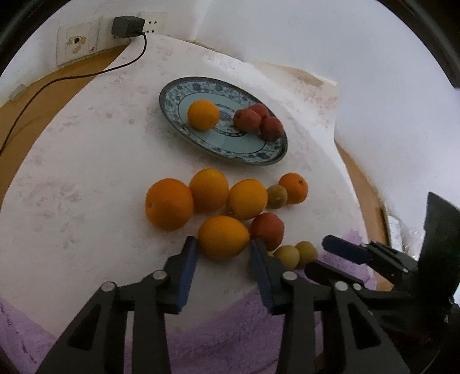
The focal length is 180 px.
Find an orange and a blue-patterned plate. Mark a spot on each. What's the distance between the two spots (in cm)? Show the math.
Orange: at (168, 199), depth ≈ 10.6 cm
Blue-patterned plate: at (224, 140), depth ≈ 19.2 cm
Offset across the image ≈ 7.4 cm
Depth offset = 19.2 - 10.6 = 8.6 cm
Distance = √(offset across the image² + depth offset²) = √(7.4² + 8.6²) = 11.3 cm
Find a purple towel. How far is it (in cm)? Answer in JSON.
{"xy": [241, 340], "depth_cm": 9.5}
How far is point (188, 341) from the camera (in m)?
0.084
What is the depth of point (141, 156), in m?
0.145
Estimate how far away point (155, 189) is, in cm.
10.8
